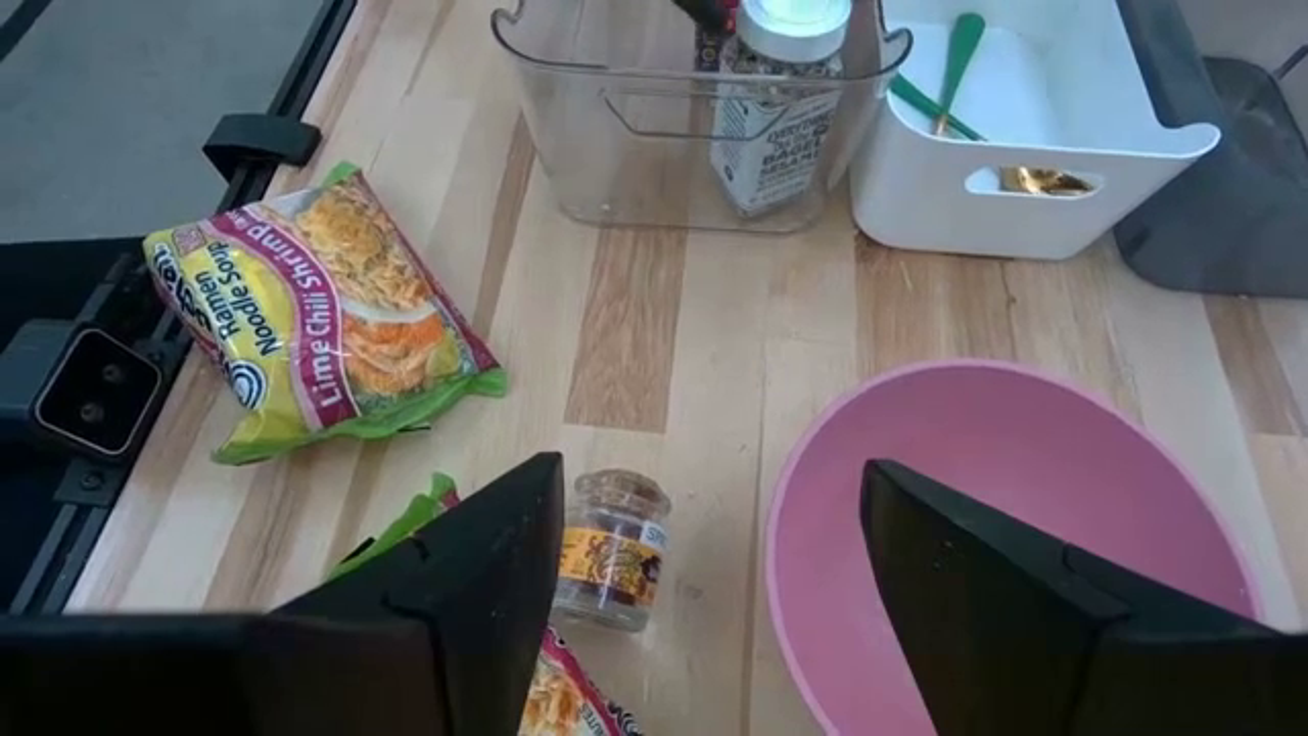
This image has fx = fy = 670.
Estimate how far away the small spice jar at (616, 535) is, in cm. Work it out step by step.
Real size ≈ 5.5 cm
Opposite edges: (600, 622), (628, 471)
Size in the image = √((628 − 600)² + (622 − 471)²) = 154 px
Depth = focal length × real size ÷ size in the image = 670 × 5.5 ÷ 154 = 23.9 cm
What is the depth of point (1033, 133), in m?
0.379
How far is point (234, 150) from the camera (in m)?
0.366
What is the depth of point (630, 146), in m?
0.296
